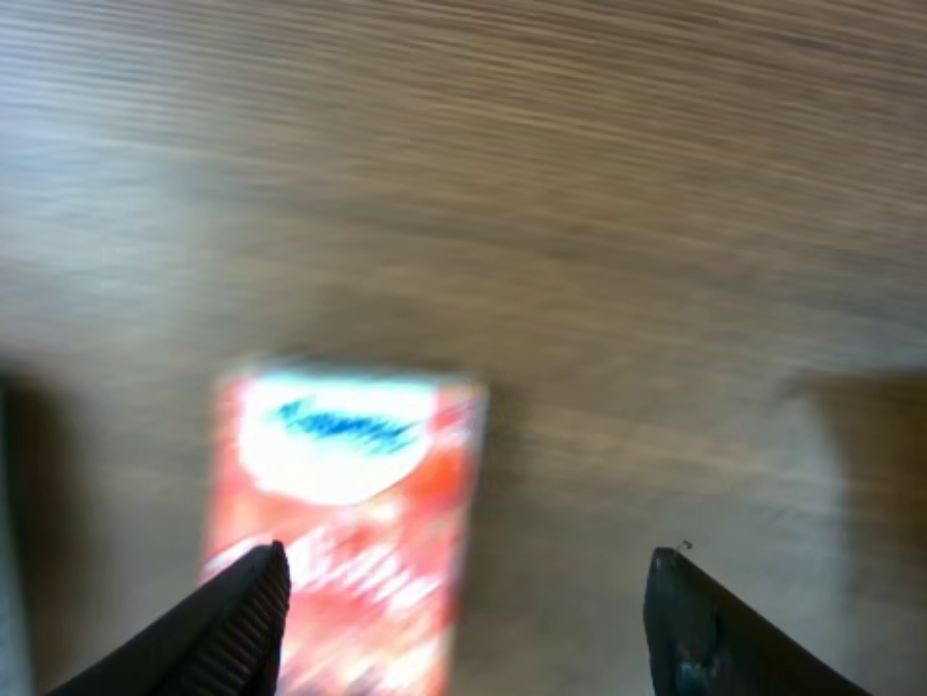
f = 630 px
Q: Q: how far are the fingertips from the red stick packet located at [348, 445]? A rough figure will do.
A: 53 mm
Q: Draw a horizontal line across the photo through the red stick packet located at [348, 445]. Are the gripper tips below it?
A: yes
